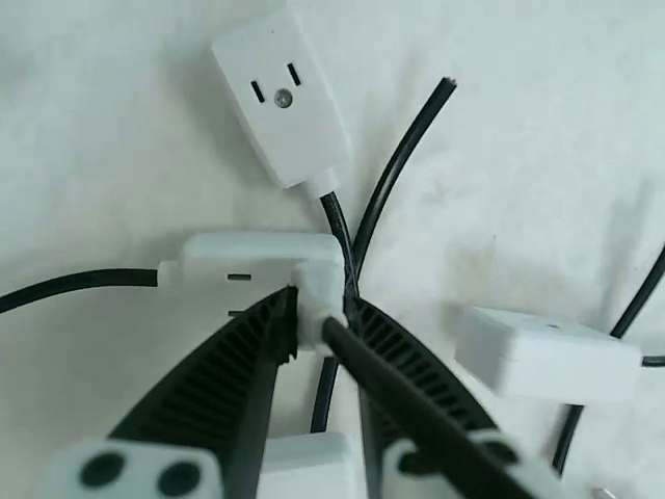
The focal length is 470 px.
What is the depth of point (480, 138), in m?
0.197
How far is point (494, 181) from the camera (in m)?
0.197
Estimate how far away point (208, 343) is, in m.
0.109
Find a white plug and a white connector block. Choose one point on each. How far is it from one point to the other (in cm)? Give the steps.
White plug: pixel (287, 113), depth ≈ 16.4 cm
White connector block: pixel (525, 356), depth ≈ 17.1 cm
Gap across the image ≈ 12.2 cm
Depth gap = 17.1 - 16.4 = 0.7 cm
Total distance = √(gap across the image² + depth gap²) = √(12.2² + 0.7²) = 12.2 cm
